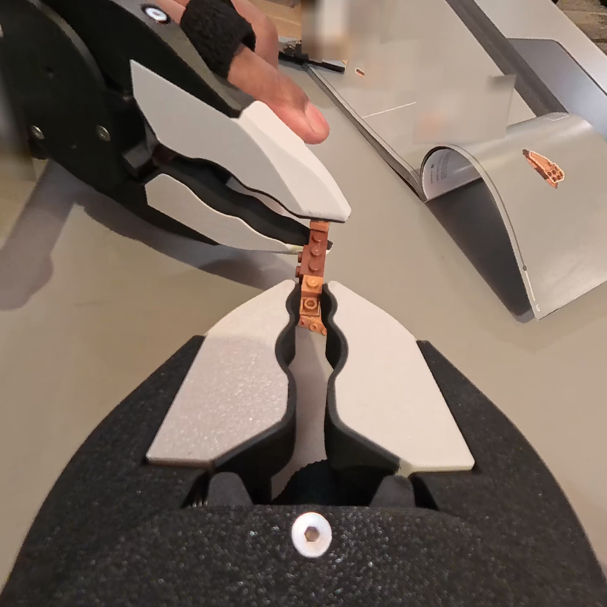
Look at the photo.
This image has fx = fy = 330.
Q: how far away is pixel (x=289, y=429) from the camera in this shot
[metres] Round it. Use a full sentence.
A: The distance from the camera to pixel (x=289, y=429) is 0.07 meters.
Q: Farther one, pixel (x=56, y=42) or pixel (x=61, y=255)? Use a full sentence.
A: Of pixel (x=56, y=42) and pixel (x=61, y=255), the one with the larger depth is pixel (x=61, y=255).
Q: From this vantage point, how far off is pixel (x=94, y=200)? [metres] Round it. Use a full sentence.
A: Pixel (x=94, y=200) appears at a camera distance of 0.23 meters.
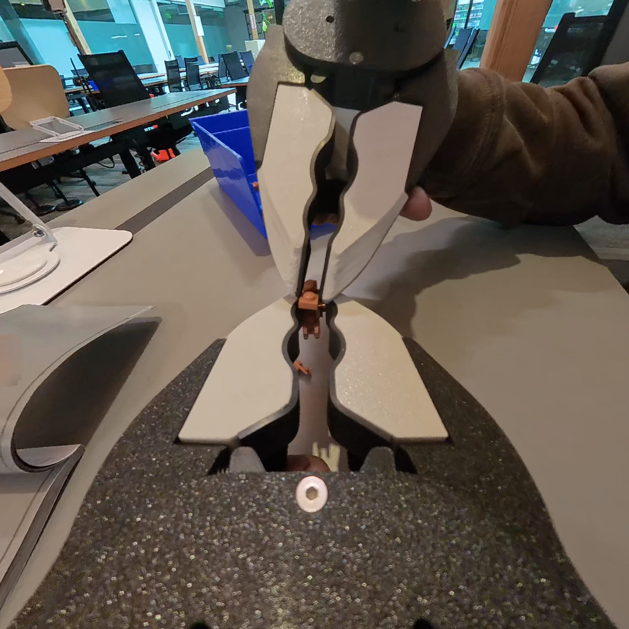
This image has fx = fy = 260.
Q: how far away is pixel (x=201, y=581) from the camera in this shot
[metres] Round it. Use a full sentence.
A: The distance from the camera to pixel (x=201, y=581) is 0.04 meters.
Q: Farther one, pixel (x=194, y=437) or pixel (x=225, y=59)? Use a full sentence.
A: Of pixel (x=194, y=437) and pixel (x=225, y=59), the one with the larger depth is pixel (x=225, y=59).
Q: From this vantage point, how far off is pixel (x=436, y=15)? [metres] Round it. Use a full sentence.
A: Pixel (x=436, y=15) appears at a camera distance of 0.12 meters.
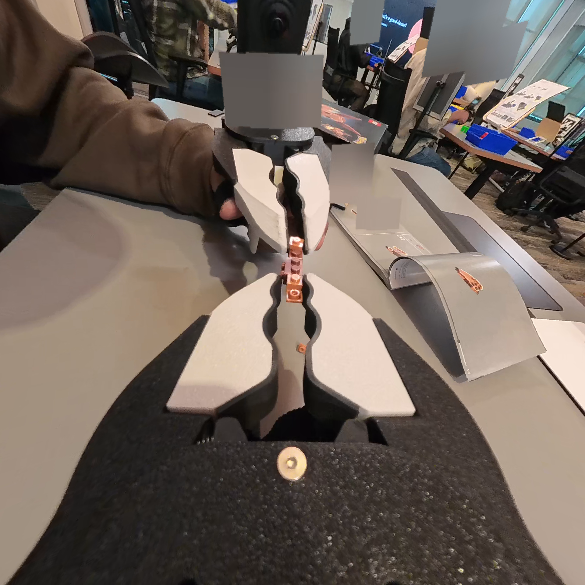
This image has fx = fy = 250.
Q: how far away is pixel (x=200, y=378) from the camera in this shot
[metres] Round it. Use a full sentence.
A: The distance from the camera to pixel (x=200, y=378) is 0.07 meters.
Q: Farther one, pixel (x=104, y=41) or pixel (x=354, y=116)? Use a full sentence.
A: Of pixel (x=104, y=41) and pixel (x=354, y=116), the one with the larger depth is pixel (x=354, y=116).
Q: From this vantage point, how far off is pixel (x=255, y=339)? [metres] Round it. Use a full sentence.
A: Pixel (x=255, y=339) appears at a camera distance of 0.08 meters.
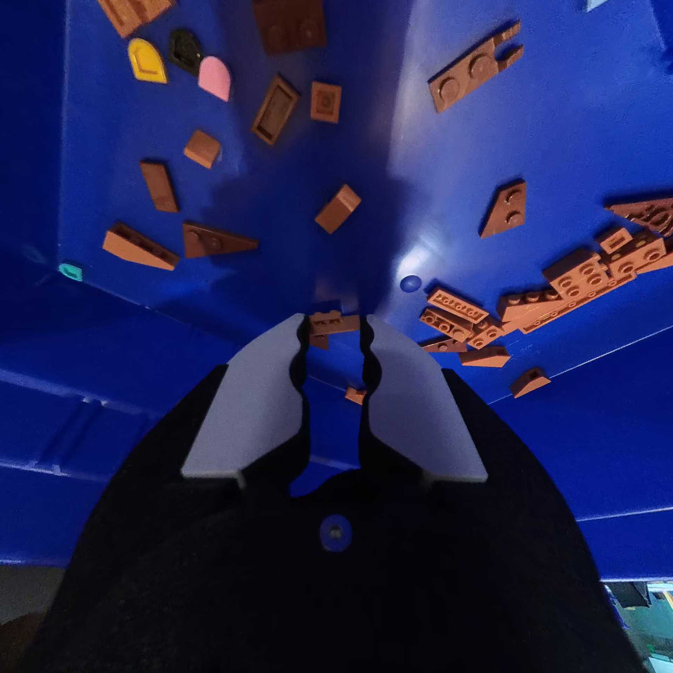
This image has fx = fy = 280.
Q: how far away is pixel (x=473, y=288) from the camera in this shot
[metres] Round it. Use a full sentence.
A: The distance from the camera to pixel (x=473, y=288) is 0.13 meters.
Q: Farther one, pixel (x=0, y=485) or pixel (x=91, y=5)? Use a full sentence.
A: Of pixel (x=0, y=485) and pixel (x=91, y=5), the one with the larger depth is pixel (x=0, y=485).
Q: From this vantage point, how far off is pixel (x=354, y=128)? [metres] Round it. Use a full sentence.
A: Pixel (x=354, y=128) appears at a camera distance of 0.09 meters.
